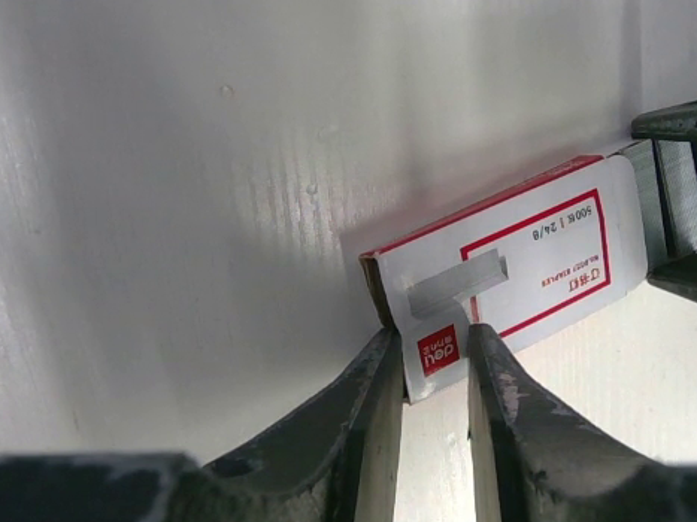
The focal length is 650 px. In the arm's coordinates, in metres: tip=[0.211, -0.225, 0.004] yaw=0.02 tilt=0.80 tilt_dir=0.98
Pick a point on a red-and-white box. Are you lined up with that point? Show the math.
Red-and-white box: pixel (515, 266)
Going straight down, the gripper lands at: (431, 337)
Gap right in the image ≈ 0.019 m
Gap up in the image ≈ 0.016 m
Image right, in the arm's axes = (cos(yaw), sin(yaw)) = (cos(0.02), sin(0.02)) = (1.000, 0.020)
Image up, in the arm's axes = (-sin(yaw), cos(yaw)) = (-0.020, 1.000)
Move = gap right × image right + gap up × image up = 0.019 × (1.000, 0.020) + 0.016 × (-0.020, 1.000) = (0.019, 0.016) m
Goal = tip + move = (0.211, -0.225) + (0.019, 0.016) = (0.230, -0.209) m
Distance to move = √(0.019² + 0.016²) = 0.025 m
Lined up (within 0.02 m)? 0.025 ≥ 0.02, so no
